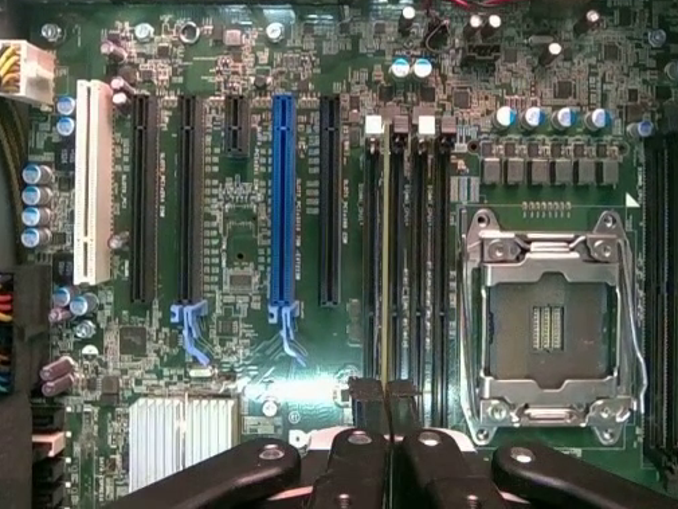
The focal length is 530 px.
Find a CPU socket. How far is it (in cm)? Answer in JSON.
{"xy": [552, 357], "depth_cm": 23.1}
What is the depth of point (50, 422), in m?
0.23
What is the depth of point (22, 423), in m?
0.20
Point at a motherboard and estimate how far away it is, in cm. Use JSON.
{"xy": [450, 203], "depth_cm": 23.4}
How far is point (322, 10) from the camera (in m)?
0.24
